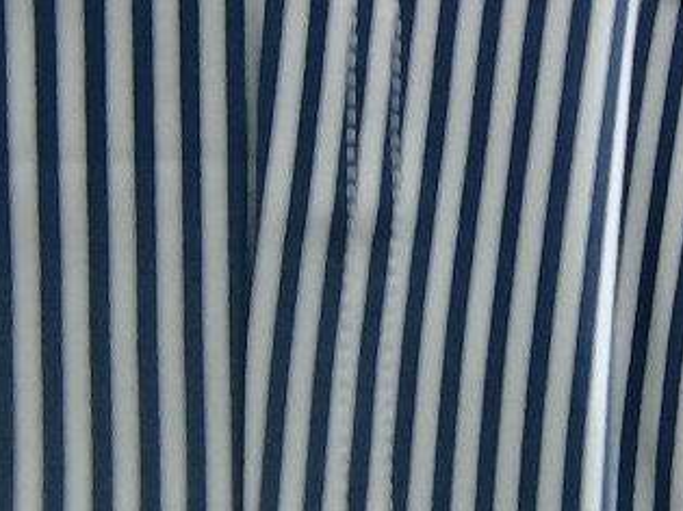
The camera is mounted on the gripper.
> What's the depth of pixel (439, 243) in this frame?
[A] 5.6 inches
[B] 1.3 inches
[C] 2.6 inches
[A]
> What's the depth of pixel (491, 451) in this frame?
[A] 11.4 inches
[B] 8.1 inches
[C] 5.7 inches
[C]
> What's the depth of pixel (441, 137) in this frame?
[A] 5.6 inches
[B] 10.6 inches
[A]
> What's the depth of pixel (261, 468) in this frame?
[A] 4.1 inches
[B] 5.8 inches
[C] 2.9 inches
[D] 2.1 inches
[B]
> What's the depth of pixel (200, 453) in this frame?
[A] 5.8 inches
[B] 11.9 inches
[A]
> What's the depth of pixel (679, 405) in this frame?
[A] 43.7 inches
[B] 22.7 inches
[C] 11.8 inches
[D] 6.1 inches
[D]
